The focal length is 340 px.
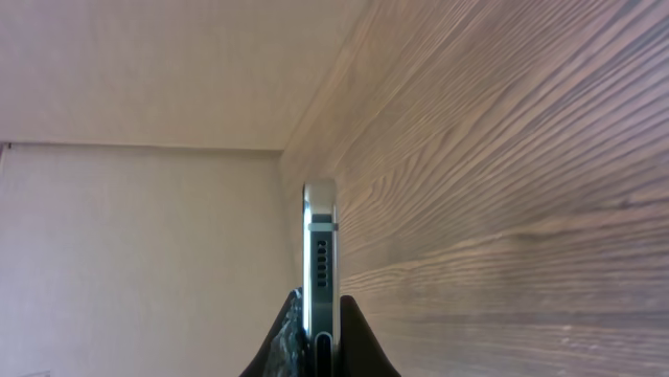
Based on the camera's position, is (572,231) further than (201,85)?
No

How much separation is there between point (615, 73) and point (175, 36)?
0.536m

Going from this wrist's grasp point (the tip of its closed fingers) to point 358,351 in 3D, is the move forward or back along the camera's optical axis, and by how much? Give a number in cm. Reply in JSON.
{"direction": "back", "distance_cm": 3.2}

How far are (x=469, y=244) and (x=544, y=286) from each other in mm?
81

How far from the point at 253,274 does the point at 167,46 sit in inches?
22.72

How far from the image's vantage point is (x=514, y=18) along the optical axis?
0.289 meters

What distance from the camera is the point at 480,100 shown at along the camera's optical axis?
327 millimetres

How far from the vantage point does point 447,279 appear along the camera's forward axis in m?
0.380

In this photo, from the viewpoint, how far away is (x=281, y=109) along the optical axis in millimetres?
744

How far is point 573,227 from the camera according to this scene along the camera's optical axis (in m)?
0.254

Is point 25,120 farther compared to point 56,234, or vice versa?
point 56,234

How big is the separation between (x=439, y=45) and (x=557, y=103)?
0.156 m

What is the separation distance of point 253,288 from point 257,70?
543mm

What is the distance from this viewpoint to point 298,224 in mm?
860

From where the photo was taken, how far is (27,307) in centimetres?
69.8

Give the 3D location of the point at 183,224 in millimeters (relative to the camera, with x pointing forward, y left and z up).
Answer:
(867, 379, -96)

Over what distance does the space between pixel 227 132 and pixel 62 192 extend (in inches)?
16.26

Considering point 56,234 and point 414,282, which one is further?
point 56,234

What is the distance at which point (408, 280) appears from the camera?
44.8 centimetres

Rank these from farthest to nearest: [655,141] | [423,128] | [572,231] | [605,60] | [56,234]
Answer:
1. [56,234]
2. [423,128]
3. [572,231]
4. [605,60]
5. [655,141]

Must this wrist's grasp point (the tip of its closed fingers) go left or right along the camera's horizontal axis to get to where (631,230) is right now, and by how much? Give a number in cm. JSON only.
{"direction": "right", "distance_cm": 19.8}

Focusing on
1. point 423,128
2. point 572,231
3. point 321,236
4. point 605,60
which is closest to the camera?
point 321,236

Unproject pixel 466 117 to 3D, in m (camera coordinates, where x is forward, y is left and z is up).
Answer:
(0.344, -0.138, 0.070)

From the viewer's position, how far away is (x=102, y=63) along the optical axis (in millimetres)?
544

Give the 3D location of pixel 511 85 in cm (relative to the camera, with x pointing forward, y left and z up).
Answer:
(29.6, -15.8, 8.9)

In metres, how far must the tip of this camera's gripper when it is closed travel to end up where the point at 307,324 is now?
0.024

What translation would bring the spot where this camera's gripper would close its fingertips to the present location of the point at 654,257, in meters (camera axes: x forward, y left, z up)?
(0.117, -0.204, -0.009)
